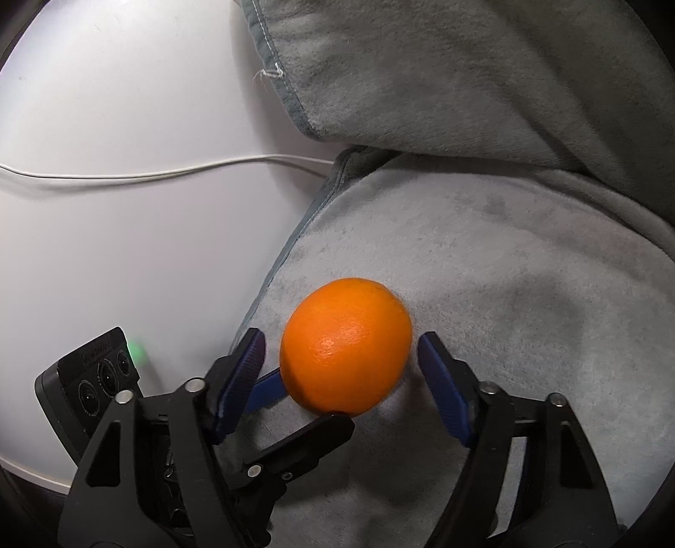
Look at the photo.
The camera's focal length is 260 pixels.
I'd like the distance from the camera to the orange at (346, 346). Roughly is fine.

104 mm

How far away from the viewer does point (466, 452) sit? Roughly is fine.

99 mm

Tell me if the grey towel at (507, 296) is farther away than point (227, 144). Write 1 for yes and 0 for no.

0

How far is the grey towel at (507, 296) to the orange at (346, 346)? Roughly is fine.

89 mm

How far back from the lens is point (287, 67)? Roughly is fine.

116 mm

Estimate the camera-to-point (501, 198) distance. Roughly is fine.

134 mm

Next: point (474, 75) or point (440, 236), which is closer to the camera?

Point (474, 75)

